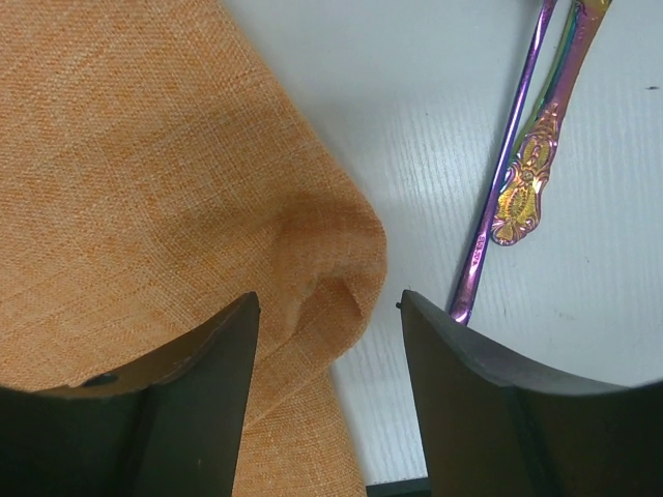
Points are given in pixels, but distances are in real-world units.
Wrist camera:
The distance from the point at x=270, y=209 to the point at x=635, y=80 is 0.169 m.
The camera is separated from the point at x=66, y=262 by 0.173 m.
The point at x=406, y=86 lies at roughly 0.179 m from the camera.
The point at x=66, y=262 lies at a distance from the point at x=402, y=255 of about 0.150 m.
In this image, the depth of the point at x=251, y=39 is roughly 0.175 m.
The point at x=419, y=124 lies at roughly 0.182 m from the camera.
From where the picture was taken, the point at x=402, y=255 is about 0.193 m away.
